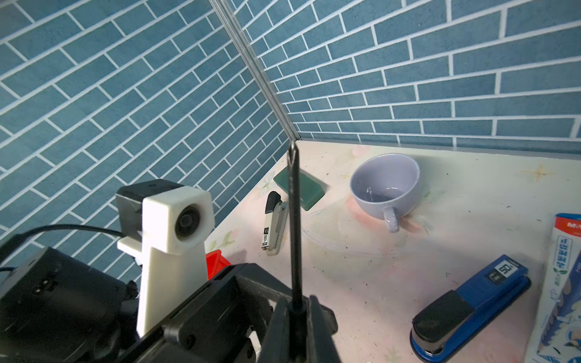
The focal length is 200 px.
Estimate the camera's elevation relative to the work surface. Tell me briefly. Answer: The camera is 34.8 centimetres above the work surface.
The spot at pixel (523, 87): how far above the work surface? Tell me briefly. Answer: The spot at pixel (523, 87) is 10.0 centimetres above the work surface.
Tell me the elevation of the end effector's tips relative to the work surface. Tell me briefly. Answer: To bring its tips level with the work surface, the hand must descend 26.2 centimetres.
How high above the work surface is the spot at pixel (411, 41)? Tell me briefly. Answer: Measured up from the work surface, the spot at pixel (411, 41) is at 20.6 centimetres.
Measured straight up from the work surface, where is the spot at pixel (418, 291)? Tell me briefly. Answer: The spot at pixel (418, 291) is 0.0 centimetres above the work surface.
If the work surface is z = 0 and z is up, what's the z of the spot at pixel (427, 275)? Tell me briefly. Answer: The spot at pixel (427, 275) is 0.0 centimetres above the work surface.
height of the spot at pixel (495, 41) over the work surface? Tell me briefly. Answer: Measured up from the work surface, the spot at pixel (495, 41) is at 17.3 centimetres.
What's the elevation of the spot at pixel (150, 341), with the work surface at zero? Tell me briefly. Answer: The spot at pixel (150, 341) is 27.1 centimetres above the work surface.
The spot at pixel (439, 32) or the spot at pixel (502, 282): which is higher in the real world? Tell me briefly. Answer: The one that's higher is the spot at pixel (439, 32).
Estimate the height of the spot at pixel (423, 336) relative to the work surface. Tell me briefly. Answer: Relative to the work surface, the height of the spot at pixel (423, 336) is 6.2 centimetres.
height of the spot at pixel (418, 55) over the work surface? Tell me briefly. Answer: Relative to the work surface, the height of the spot at pixel (418, 55) is 18.0 centimetres.
